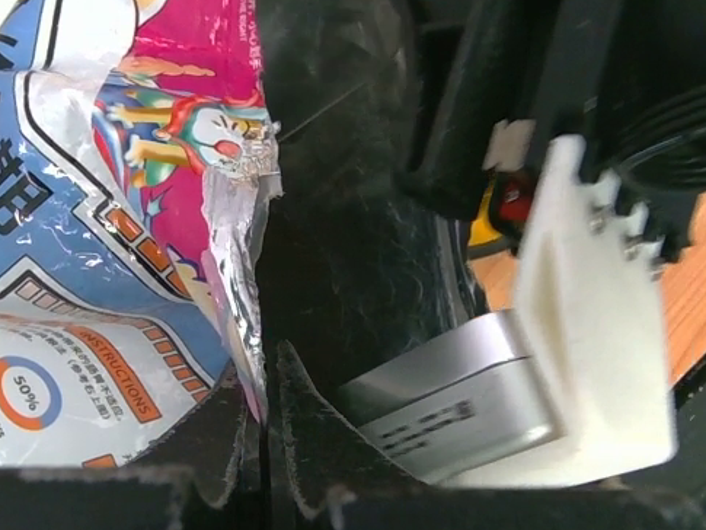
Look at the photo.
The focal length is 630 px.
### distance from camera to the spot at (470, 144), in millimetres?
About 125 millimetres from the camera.

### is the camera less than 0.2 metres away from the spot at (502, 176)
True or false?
true

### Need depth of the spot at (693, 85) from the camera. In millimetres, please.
The depth is 117 millimetres.

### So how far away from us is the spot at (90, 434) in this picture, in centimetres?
Estimated at 15 centimetres.

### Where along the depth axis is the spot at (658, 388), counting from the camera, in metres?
I'd estimate 0.13 metres.

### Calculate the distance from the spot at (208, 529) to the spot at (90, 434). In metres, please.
Looks like 0.12 metres.

